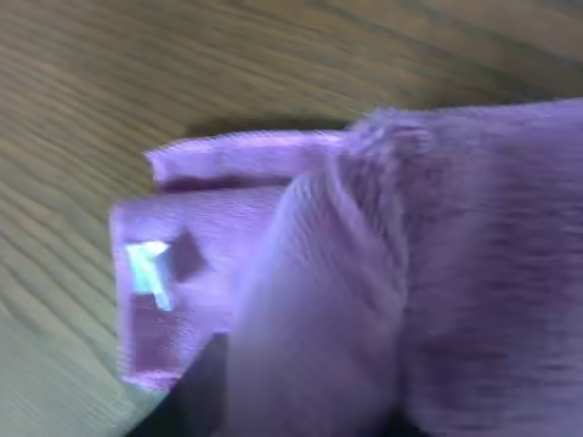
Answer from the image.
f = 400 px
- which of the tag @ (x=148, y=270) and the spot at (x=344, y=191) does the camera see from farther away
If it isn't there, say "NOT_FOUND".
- The tag @ (x=148, y=270).
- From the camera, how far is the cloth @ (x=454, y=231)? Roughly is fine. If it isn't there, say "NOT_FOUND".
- 11 cm.
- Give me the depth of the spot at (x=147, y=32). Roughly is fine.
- 18 cm.
